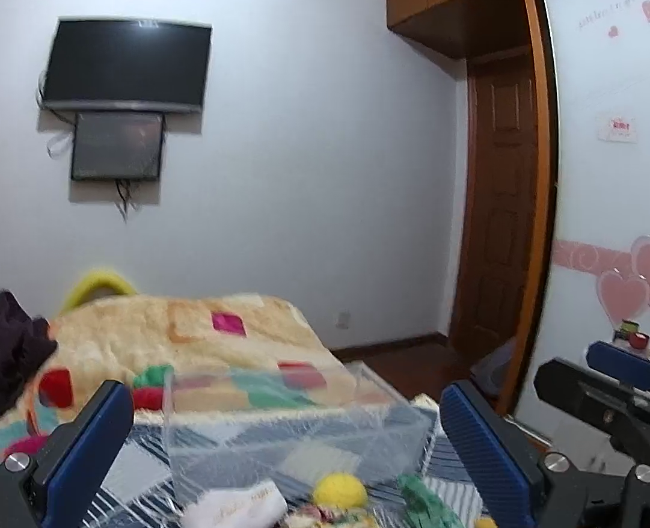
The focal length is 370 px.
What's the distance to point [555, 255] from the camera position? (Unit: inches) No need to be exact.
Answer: That's 48 in.
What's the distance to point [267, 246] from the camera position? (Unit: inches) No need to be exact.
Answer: That's 70 in.
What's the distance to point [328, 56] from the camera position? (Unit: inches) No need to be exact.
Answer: That's 70 in.
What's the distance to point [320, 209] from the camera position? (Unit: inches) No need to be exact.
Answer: That's 75 in.
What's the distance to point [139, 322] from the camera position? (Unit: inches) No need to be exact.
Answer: That's 31 in.
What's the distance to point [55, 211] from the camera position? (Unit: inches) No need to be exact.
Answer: That's 49 in.
